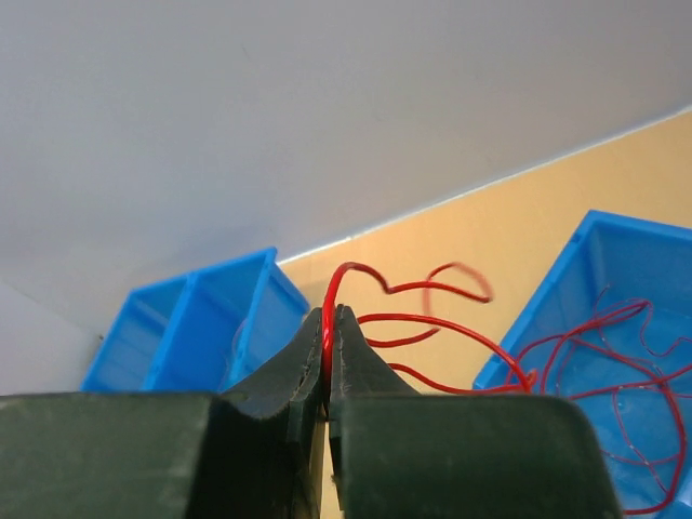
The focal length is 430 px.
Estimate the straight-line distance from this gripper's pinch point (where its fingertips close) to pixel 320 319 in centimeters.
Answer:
2.2

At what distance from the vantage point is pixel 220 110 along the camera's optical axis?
56.4 cm

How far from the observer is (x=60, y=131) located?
0.585 metres

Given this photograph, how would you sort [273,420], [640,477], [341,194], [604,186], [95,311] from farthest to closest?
[95,311] → [341,194] → [604,186] → [640,477] → [273,420]

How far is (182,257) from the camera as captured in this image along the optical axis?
2.532ft

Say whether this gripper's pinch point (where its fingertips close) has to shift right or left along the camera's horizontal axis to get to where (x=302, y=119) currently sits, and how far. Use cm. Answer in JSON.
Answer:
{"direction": "left", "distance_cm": 5.6}

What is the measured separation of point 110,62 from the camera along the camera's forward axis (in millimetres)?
516

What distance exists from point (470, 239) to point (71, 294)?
2.532 feet

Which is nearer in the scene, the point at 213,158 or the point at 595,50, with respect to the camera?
the point at 595,50

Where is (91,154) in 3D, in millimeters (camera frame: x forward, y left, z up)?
(611, 371, 157)

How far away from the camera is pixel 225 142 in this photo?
59.8cm

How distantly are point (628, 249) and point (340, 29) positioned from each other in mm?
384

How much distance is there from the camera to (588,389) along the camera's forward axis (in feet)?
1.311

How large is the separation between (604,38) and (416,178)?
0.283 metres

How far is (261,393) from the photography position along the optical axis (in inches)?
3.02

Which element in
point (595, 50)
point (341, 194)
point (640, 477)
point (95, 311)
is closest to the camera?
point (640, 477)

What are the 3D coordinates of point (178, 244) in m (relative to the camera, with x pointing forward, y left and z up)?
(0.746, 0.296, 0.031)

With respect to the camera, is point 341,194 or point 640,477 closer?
point 640,477

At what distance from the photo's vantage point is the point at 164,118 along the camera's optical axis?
1.875 feet

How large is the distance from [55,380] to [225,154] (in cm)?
57.8

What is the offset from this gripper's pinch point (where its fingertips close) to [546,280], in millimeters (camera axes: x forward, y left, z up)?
(222, -178, 3)

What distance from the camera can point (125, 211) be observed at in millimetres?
691

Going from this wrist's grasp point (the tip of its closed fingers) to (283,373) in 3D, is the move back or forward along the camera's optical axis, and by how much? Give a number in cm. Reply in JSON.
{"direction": "back", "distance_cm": 6.1}

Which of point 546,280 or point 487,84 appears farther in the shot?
point 487,84

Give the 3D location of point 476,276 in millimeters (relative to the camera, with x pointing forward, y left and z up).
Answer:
(550, -165, -18)

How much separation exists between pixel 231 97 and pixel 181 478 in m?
0.586

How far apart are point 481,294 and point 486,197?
0.174m
